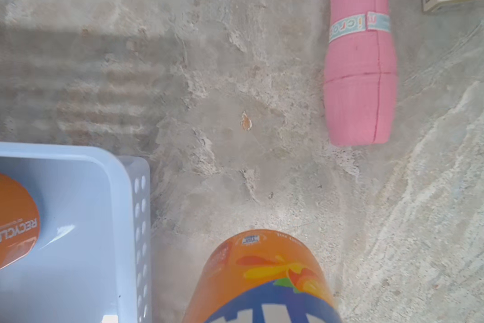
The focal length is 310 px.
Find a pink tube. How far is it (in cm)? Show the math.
Position in the image: (361, 79)
Edges: (330, 30), (389, 30)
Apparent size = 389 - 330 = 59 px
Physical size ≈ 3.4 cm
Depth = focal length * physical size / apparent size = 310 * 3.4 / 59 = 17.9 cm
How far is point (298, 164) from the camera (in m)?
0.232
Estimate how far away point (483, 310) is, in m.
0.261
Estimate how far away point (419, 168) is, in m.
0.236
